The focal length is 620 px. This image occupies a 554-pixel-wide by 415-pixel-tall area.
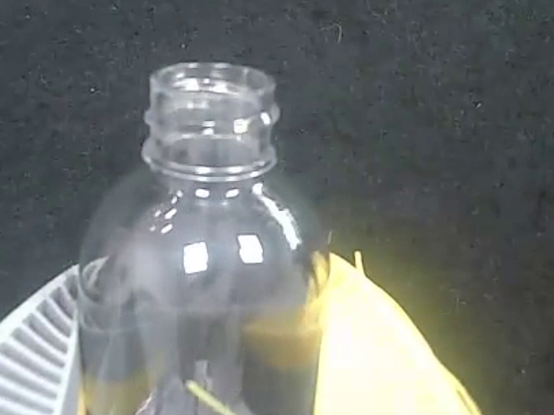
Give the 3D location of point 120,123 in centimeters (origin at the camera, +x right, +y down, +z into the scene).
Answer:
(-4.6, -2.5, 17.6)

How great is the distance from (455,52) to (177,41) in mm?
96

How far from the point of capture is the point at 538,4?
0.232 metres

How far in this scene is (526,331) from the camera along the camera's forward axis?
0.209 metres

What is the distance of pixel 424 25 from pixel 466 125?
0.037 metres

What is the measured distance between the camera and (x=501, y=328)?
20.6cm

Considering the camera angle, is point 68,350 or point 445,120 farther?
point 445,120

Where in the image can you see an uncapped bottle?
(200,358)

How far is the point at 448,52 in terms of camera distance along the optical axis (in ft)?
0.711

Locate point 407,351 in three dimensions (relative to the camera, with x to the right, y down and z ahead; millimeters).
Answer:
(21, 23, 105)

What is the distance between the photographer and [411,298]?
0.644ft

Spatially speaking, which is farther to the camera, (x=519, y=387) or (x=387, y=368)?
(x=519, y=387)

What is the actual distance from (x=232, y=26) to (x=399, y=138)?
0.065 meters

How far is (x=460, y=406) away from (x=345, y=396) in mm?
16

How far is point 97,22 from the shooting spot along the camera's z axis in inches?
7.07

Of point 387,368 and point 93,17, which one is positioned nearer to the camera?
point 387,368

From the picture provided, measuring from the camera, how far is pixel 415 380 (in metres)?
0.099

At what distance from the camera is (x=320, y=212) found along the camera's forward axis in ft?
0.629
